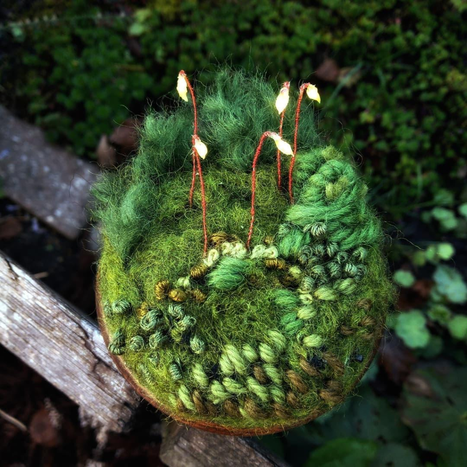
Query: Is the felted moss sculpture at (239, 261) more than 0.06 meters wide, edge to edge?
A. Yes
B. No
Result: A.
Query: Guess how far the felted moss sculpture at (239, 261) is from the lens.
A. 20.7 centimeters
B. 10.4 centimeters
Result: A.
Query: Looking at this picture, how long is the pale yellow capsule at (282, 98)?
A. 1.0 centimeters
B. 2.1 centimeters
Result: A.
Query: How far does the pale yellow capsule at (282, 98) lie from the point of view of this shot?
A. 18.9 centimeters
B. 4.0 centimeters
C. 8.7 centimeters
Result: A.
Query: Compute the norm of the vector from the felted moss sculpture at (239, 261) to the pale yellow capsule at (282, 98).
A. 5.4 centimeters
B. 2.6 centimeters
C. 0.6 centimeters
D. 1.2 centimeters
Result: A.
